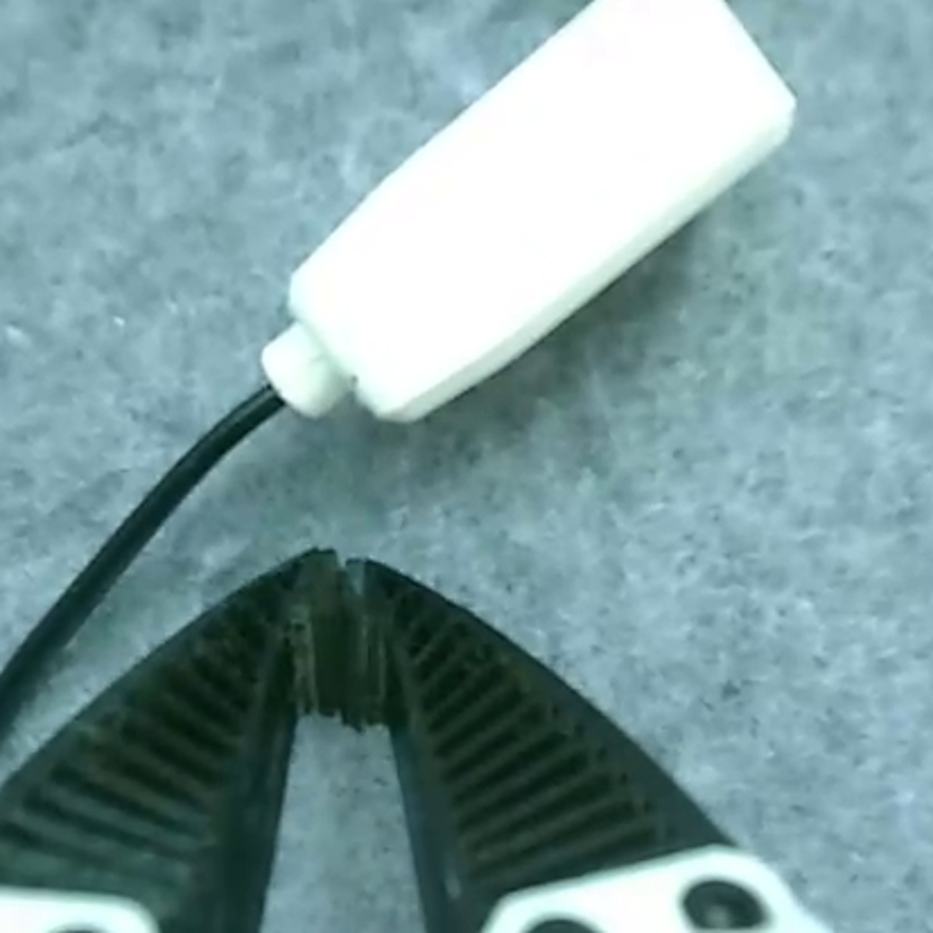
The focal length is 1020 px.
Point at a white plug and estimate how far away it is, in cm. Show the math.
Location: (649, 107)
Edge pixels: (293, 406), (739, 28)
Size in the image = sqrt((739 - 293)^2 + (406 - 28)^2) = 585 px
Physical size ≈ 5.7 cm
Distance from the camera = focal length * physical size / size in the image = 1020 * 5.7 / 585 = 9.9 cm
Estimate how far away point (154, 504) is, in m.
0.119
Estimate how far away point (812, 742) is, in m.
0.128
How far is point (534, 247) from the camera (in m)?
0.096
